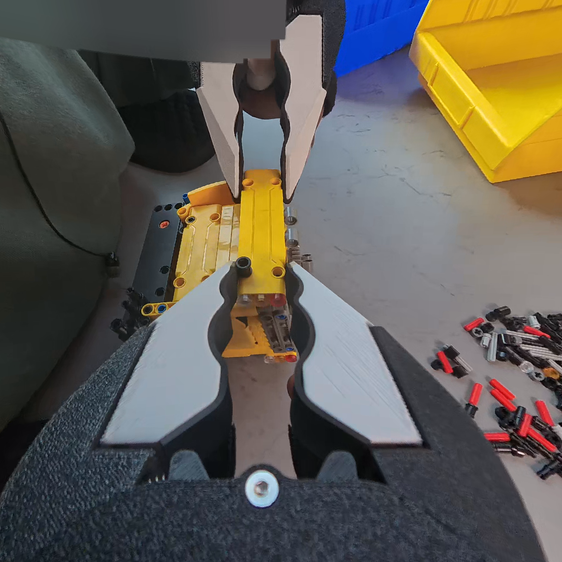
<question>Let me check the distance from the blue bin at (383, 3) to the surface at (496, 372). Answer in a sentence.</question>
<answer>That's roughly 42.3 centimetres.</answer>
<question>Let me check the distance from the surface at (559, 396) to the surface at (244, 394). Answer in a sentence.</question>
<answer>That's roughly 21.7 centimetres.</answer>
<question>Let me check the distance from the surface at (109, 218) to the surface at (520, 69). Answer in a sentence.</question>
<answer>That's roughly 51.9 centimetres.</answer>
<question>Let me check the distance from the surface at (52, 366) to the surface at (6, 245). Answer in a sentence.</question>
<answer>That's roughly 9.2 centimetres.</answer>
<question>What's the distance from my viewpoint to the blue bin at (383, 3)? Answer in a sentence.</question>
<answer>I'd say 37.7 centimetres.</answer>
<question>What's the distance from my viewpoint to the surface at (52, 366)? Tell me briefly.</question>
<answer>Around 20.7 centimetres.</answer>
<question>Which is closer: the surface at (6, 245), the surface at (109, 218)? Tell me briefly.</question>
<answer>Should be the surface at (6, 245).</answer>
